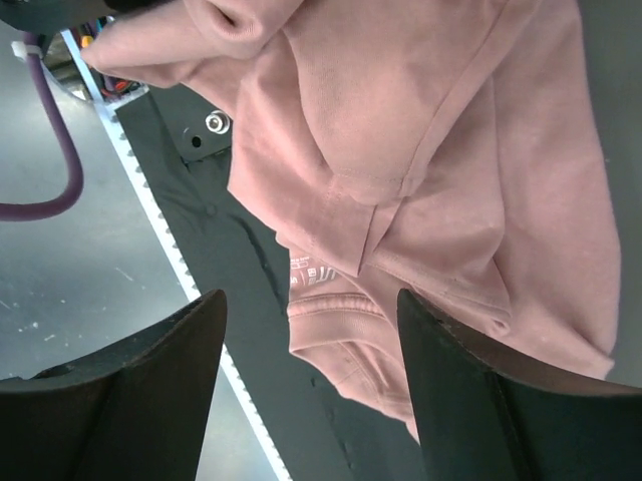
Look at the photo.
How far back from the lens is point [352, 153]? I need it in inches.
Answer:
6.8 in
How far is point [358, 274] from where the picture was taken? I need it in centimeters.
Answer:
20.2 cm
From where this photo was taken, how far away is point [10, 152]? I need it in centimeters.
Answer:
27.5 cm
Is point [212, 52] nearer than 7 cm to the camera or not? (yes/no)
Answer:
No
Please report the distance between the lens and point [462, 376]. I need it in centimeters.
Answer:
8.3 cm
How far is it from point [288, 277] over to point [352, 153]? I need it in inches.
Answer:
4.0 in
